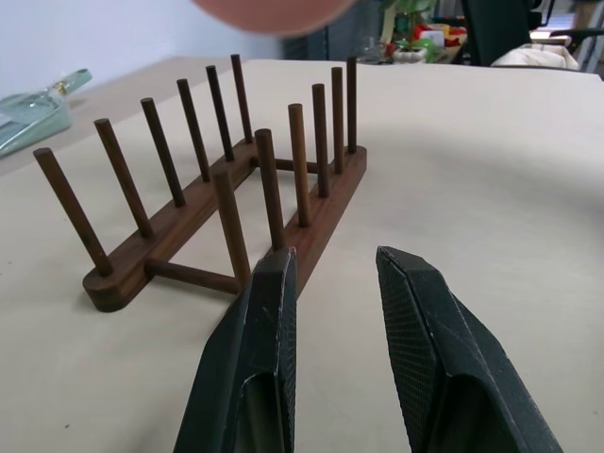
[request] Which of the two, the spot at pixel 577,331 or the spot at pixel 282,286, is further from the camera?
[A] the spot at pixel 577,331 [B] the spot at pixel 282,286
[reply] A
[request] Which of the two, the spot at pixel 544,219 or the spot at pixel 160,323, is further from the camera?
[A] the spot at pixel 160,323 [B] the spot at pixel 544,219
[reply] B
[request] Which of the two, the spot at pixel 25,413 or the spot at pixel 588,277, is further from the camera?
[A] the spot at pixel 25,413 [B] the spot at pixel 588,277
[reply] B
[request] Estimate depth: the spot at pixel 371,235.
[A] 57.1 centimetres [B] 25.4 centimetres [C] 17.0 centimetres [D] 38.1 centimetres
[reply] B
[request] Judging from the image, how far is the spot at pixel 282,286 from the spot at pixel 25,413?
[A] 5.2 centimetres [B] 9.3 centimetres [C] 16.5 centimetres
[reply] C
